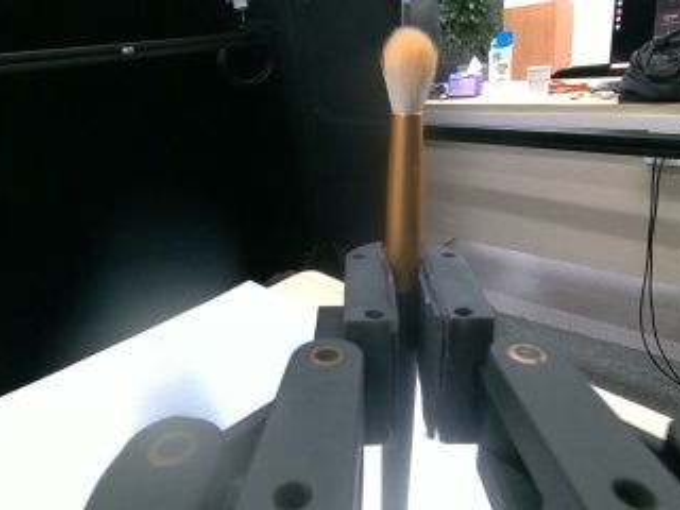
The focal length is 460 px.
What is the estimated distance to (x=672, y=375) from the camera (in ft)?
4.32

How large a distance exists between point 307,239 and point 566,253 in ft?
2.83

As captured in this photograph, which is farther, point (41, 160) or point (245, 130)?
point (245, 130)

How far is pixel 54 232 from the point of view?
1078 mm

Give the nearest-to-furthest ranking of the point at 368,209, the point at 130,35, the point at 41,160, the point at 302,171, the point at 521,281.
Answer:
the point at 41,160 < the point at 130,35 < the point at 368,209 < the point at 302,171 < the point at 521,281

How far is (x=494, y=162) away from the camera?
1.52 meters

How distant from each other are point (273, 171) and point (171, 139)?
343 mm

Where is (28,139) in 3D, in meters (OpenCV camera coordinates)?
(-0.681, -0.254, 1.037)

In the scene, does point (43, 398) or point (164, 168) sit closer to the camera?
point (43, 398)

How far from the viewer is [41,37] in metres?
1.06

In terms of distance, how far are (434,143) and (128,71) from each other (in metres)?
1.00

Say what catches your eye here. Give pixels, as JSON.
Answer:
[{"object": "desk", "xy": [657, 122]}]

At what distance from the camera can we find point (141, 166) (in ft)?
3.99

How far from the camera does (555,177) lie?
138.5 cm

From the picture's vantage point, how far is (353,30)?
1298 millimetres

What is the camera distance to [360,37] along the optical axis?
4.242 feet

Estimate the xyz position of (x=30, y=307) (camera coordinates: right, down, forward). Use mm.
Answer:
(-696, 118, 1068)

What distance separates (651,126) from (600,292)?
82.2 centimetres
